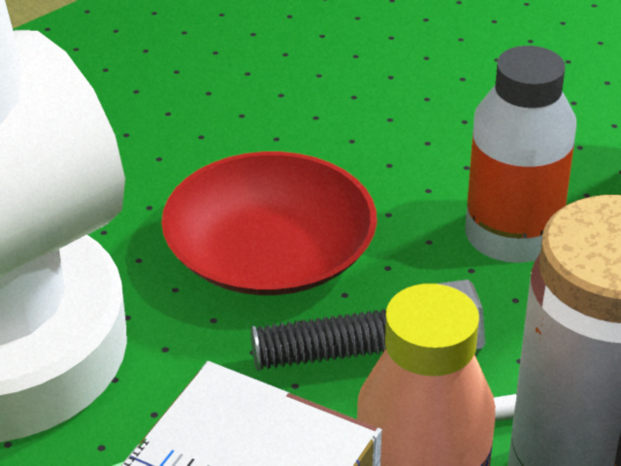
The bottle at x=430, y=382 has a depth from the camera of 19.9 inches.
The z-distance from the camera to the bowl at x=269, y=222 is 29.5 inches.
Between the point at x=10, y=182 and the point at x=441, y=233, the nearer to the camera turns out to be the point at x=10, y=182.
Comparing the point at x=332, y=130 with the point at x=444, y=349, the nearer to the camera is the point at x=444, y=349.
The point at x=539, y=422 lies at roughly 22.6 inches from the camera.
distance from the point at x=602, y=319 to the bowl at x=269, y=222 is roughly 9.9 inches
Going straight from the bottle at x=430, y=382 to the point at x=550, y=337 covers 2.5 inches.
